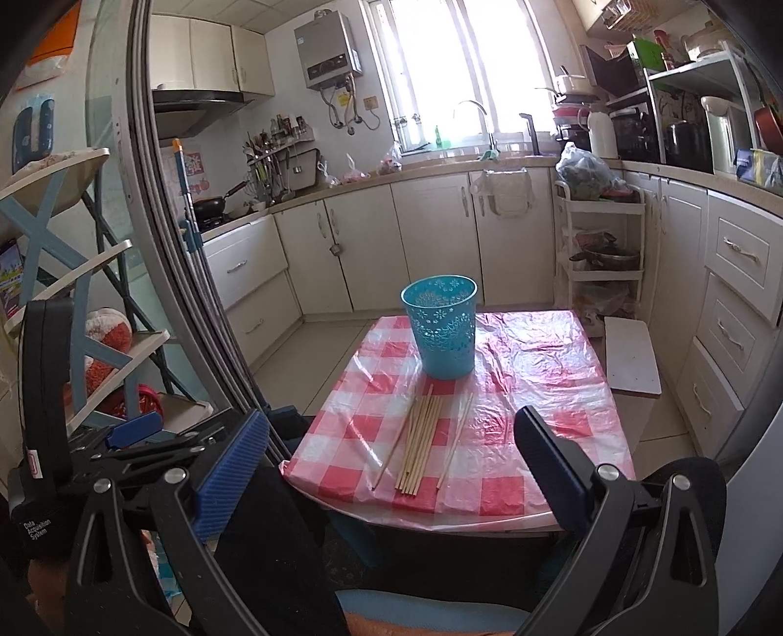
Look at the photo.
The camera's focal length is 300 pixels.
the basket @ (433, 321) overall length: 195mm
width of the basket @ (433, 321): 107mm
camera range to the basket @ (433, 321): 474mm
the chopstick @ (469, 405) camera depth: 473mm
